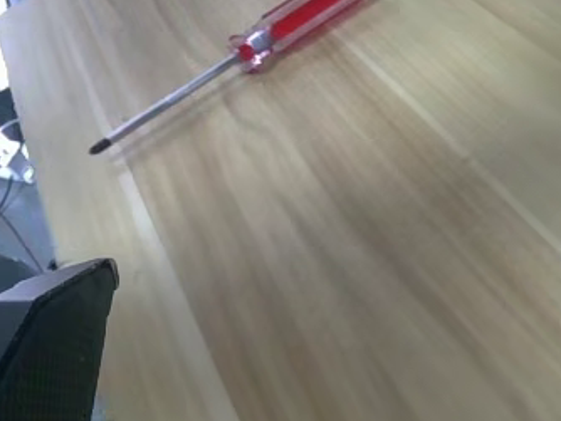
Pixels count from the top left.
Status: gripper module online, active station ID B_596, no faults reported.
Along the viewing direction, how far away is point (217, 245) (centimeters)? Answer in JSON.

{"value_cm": 31.2}

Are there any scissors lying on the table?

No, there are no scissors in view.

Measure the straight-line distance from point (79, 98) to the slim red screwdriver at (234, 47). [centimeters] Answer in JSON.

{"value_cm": 11.5}

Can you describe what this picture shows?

A screwdriver with a red and clear handle lies on a light wood-grain tabletop, with a dark gripper part at the lower left and some cables beyond the table edge.

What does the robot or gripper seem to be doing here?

It may be getting ready to pick up the screwdriver, though it isn't touching it.

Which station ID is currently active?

Station B_596

